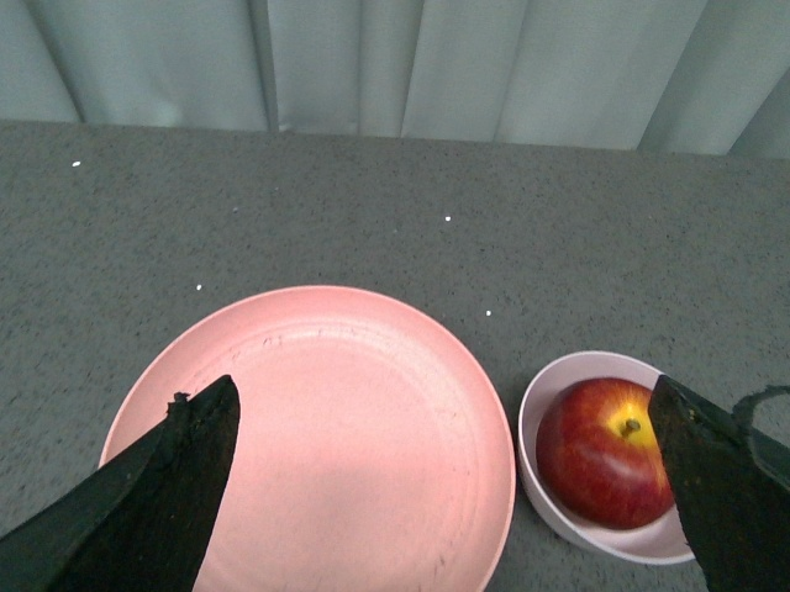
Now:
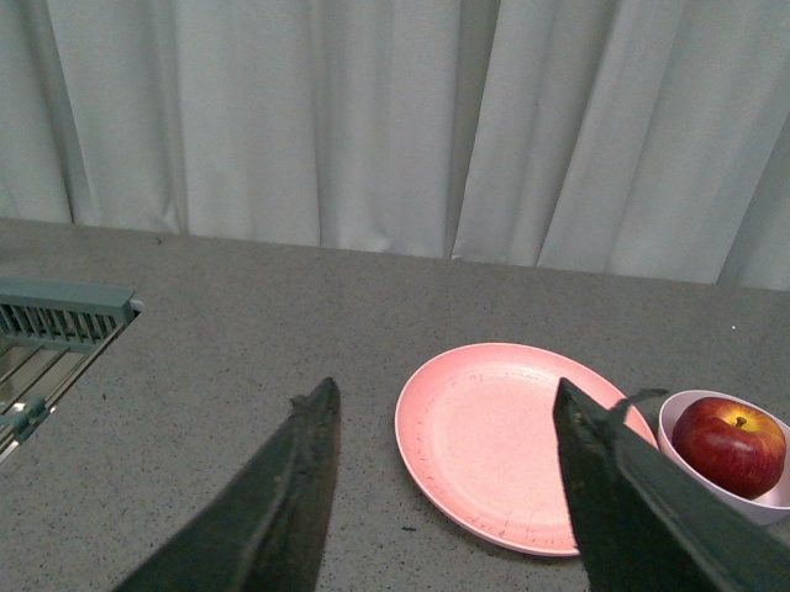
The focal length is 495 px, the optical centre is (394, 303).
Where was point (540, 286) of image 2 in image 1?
[400, 169]
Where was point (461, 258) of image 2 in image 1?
[291, 129]
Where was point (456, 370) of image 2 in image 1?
[236, 337]
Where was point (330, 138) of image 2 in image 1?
out of view
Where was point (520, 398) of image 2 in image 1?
[333, 373]
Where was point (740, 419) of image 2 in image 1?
[630, 424]
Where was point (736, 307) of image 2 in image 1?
[656, 185]
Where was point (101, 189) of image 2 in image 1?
out of view
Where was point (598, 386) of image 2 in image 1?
[445, 345]
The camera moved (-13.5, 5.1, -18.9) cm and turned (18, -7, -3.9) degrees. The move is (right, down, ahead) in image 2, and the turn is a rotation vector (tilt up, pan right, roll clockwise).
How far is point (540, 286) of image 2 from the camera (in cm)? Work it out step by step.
Match in image 1: (400, 169)
Lens distortion: small
Without the rotation = (400, 169) rotated by (-18, 7, 3.9) degrees = (464, 330)
Disparity in x = 464 - 540 = -76 px
Pixels from centre = 464 - 394 = 70 px
Depth = (focal length * move right - pixels from centre * move ahead) / disparity = (495 * (-13.5) - 70 * (-18.9)) / (-76) = (-6682.5 - (-1323)) / (-76) = -5359.5 / (-76) = 70.5 cm
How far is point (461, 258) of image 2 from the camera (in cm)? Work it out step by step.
Match in image 1: (291, 129)
Lens distortion: small
Without the rotation = (291, 129) rotated by (-18, 7, 3.9) degrees = (363, 289)
Disparity in x = 363 - 461 = -98 px
Pixels from centre = 363 - 394 = -31 px
Depth = (focal length * move right - pixels from centre * move ahead) / disparity = (495 * (-13.5) - (-31) * (-18.9)) / (-98) = (-6682.5 - 585.9) / (-98) = -7268.4 / (-98) = 74.2 cm
